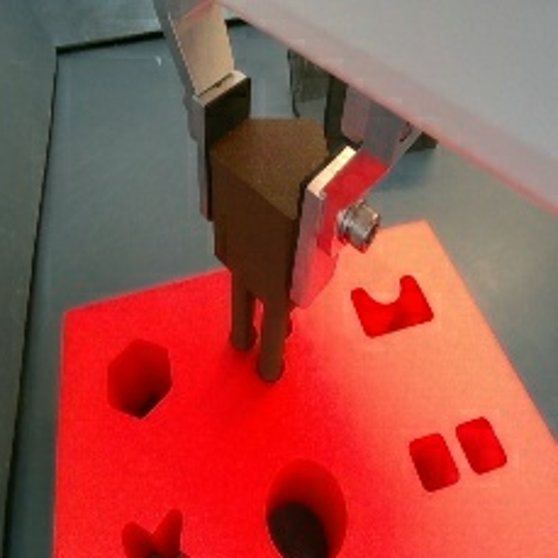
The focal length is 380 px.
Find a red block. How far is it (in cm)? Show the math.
Location: (442, 476)
Endpoints: (59, 423), (544, 423)
Apparent size = 544 - 59 = 485 px
Actual size: about 23.7 cm
Depth = focal length * actual size / apparent size = 380 * 23.7 / 485 = 18.6 cm
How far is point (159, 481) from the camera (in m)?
0.176
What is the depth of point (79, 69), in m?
0.444
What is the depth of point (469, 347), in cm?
20.3
